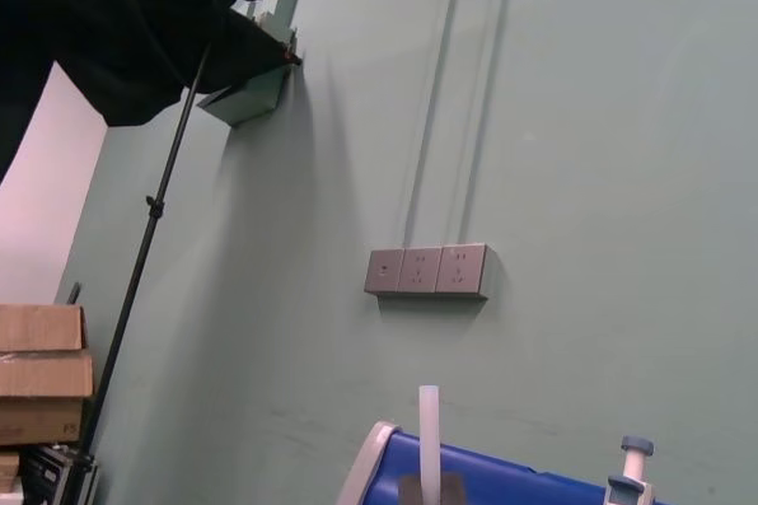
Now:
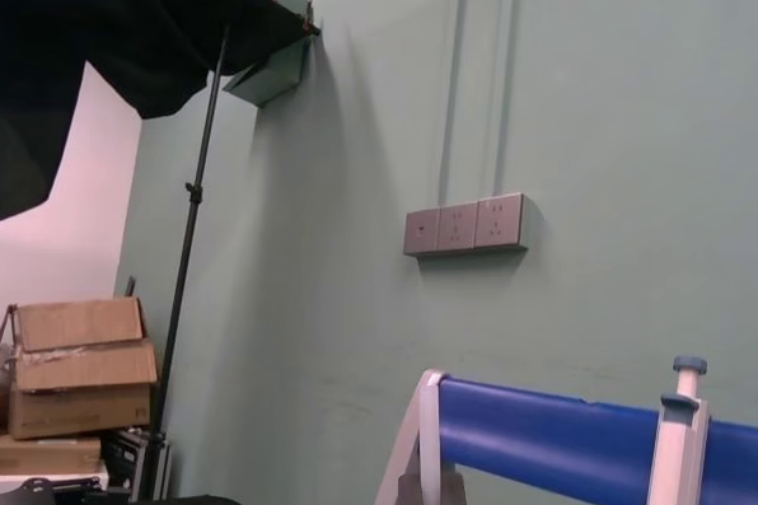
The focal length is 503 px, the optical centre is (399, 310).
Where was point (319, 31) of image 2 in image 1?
[301, 61]
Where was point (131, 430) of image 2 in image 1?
[56, 447]
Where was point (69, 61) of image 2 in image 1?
[35, 59]
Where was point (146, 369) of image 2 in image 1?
[82, 382]
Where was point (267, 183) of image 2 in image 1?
[232, 204]
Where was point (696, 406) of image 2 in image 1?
[641, 489]
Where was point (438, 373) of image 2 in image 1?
[389, 426]
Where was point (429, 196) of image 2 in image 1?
[394, 236]
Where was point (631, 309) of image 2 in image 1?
[582, 368]
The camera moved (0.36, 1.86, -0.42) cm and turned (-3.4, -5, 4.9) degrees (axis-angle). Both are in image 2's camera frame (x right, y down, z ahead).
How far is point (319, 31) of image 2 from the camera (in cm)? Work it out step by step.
Same point in image 1: (301, 61)
Lens distortion: small
Corrected for the turn = (301, 61) rotated by (3.4, 5, -4.9) degrees = (321, 35)
Parallax in y = 35 - 31 = 4 px, too small to triangulate
Depth by eye ~ 145.3 cm
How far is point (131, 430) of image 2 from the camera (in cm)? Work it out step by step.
Same point in image 1: (56, 447)
Lens distortion: small
Corrected for the turn = (56, 447) rotated by (3.4, 5, -4.9) degrees = (132, 434)
Parallax in y = 434 - 430 = 4 px, too small to triangulate
Depth by eye ~ 170.7 cm
